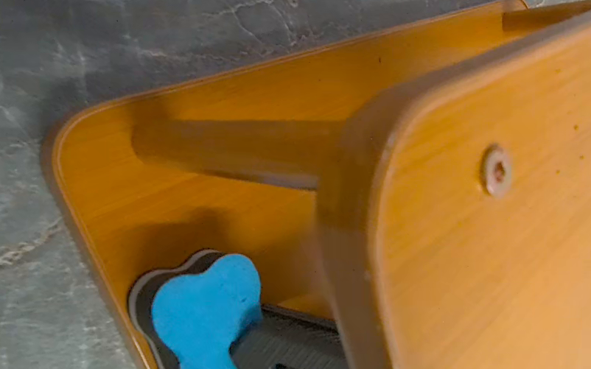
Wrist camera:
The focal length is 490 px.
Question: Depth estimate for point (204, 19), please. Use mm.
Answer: 204

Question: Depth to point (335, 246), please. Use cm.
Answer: 6.6

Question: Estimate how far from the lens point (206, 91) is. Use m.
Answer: 0.199

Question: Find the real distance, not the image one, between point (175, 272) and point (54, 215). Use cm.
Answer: 4.0

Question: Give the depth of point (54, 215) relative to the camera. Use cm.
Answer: 17.9

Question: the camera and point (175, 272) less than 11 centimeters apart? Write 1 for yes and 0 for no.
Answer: 0

